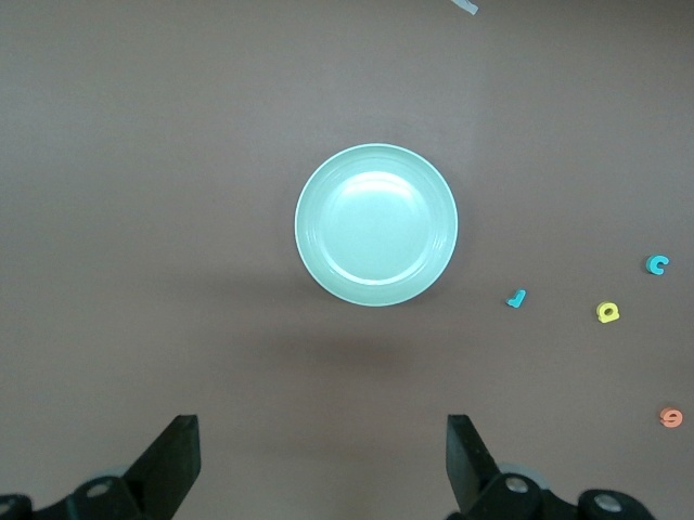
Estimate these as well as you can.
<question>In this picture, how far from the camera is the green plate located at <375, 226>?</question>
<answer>20.8 inches</answer>
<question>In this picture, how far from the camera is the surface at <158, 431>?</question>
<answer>22.5 inches</answer>
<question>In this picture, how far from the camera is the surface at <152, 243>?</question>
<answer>21.1 inches</answer>
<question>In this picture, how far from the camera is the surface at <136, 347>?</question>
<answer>21.9 inches</answer>
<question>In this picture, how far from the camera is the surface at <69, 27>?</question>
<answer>19.7 inches</answer>
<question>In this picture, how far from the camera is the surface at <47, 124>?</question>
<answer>20.3 inches</answer>
